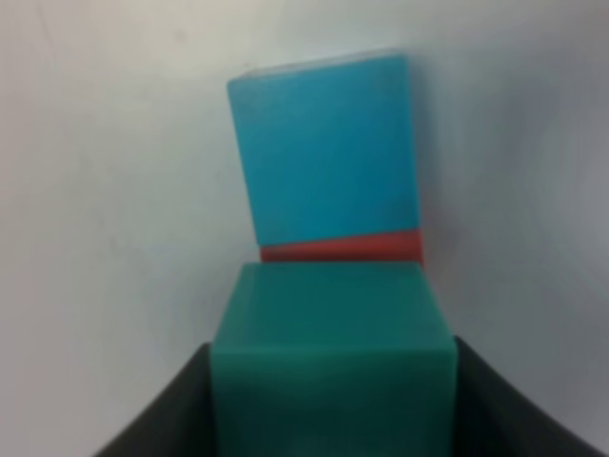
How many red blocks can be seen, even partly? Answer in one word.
One
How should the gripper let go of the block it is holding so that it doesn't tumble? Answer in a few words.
Lower it gently, then release
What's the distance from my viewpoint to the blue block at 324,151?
142 mm
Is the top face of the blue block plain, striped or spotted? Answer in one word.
Plain
